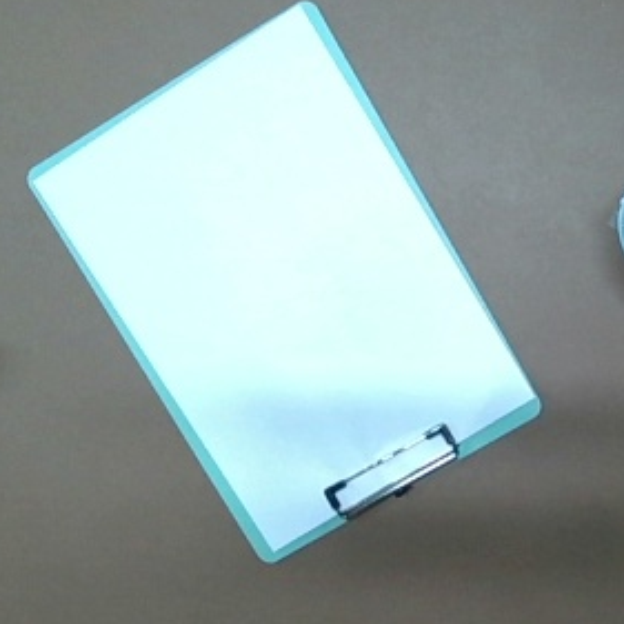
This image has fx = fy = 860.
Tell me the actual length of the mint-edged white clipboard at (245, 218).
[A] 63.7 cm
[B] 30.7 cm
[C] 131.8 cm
B
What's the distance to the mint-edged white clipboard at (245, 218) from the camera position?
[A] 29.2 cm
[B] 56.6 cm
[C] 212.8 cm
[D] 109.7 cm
B
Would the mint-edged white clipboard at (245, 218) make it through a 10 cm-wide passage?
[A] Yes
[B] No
B
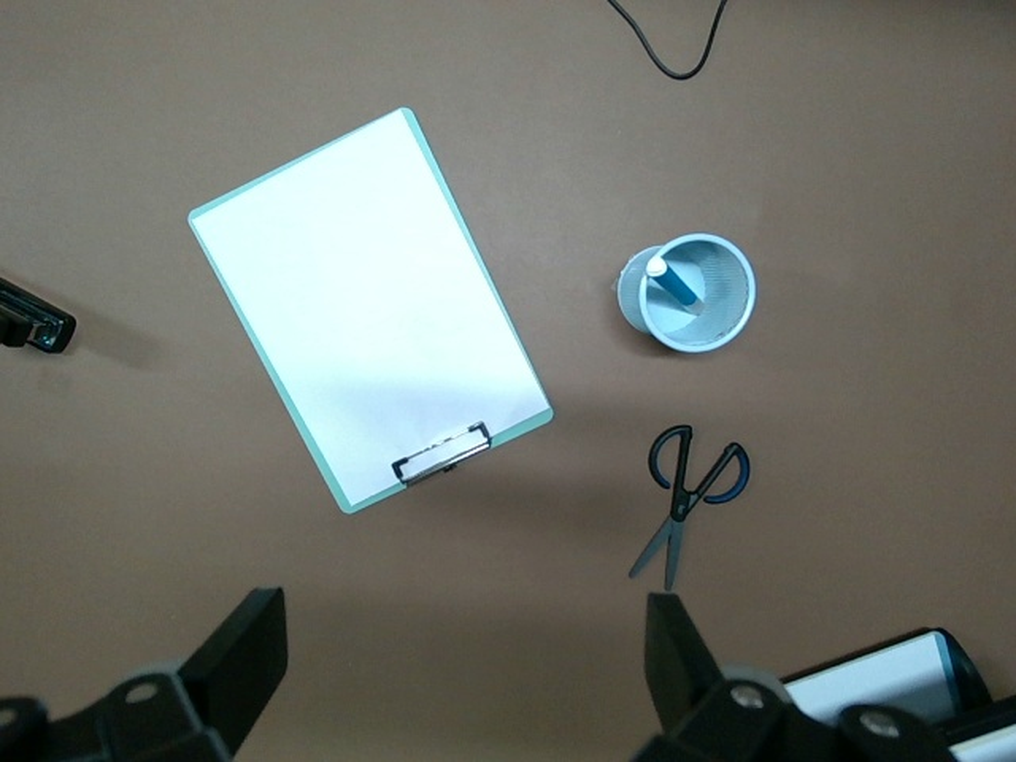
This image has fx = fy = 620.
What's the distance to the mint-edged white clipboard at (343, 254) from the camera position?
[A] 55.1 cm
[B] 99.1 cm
A
